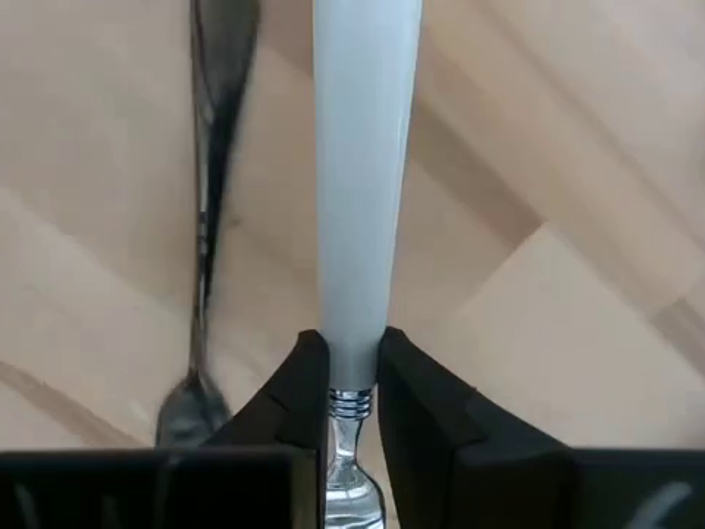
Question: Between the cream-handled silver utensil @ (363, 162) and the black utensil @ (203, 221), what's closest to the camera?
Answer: The cream-handled silver utensil is the nearer one.

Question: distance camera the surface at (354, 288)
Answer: Somewhere near 3.7 in.

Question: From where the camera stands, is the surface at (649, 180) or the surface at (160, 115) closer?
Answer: Going with the surface at (160, 115).

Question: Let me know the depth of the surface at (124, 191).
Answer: Roughly 5.0 in from the viewpoint.

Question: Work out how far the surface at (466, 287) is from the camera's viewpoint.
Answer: Roughly 5.8 in.

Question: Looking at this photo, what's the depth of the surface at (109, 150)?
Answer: Around 4.9 in.

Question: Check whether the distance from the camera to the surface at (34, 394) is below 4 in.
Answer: No.

